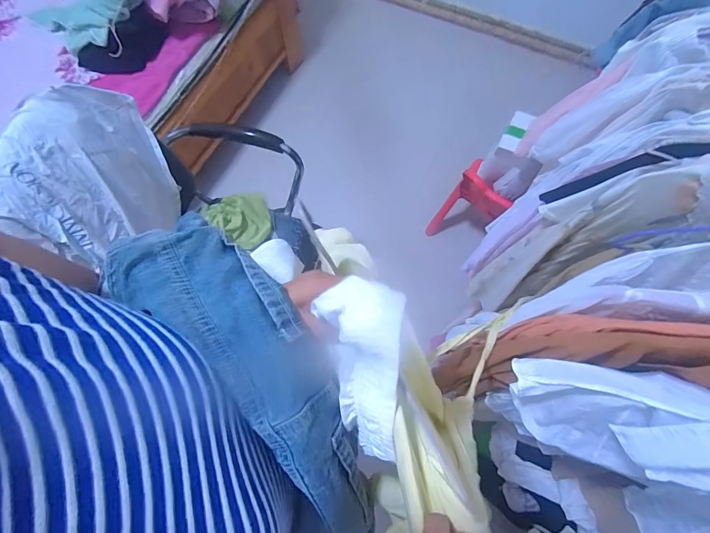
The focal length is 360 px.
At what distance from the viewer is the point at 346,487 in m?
0.309

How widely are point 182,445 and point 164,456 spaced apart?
1.3cm

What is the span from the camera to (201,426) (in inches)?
9.22

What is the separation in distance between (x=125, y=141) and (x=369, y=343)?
0.900m

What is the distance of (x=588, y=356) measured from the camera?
47.1 centimetres

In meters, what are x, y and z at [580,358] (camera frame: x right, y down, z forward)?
(0.301, 0.122, 0.476)

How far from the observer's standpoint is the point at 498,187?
116.8cm

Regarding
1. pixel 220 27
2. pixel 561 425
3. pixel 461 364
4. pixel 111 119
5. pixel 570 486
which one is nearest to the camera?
pixel 561 425

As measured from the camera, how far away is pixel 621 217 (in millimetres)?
565

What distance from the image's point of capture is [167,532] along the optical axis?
0.188 meters

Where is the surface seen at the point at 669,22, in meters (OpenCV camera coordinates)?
(0.549, -0.425, 0.623)

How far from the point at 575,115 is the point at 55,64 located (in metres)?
1.775

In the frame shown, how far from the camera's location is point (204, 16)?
1375 mm

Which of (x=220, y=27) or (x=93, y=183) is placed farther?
(x=220, y=27)

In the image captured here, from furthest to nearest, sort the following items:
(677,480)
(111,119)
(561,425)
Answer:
(111,119) > (561,425) > (677,480)

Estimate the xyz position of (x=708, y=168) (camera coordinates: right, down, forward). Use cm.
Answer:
(45.9, -12.6, 46.4)

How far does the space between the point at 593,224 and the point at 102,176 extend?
3.299 feet

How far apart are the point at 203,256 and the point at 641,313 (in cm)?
53.2

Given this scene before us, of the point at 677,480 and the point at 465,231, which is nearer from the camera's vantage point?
the point at 677,480

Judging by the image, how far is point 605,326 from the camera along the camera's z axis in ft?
1.523

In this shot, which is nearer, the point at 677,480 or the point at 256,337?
the point at 256,337

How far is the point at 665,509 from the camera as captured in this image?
685 mm

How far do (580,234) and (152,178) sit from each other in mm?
971
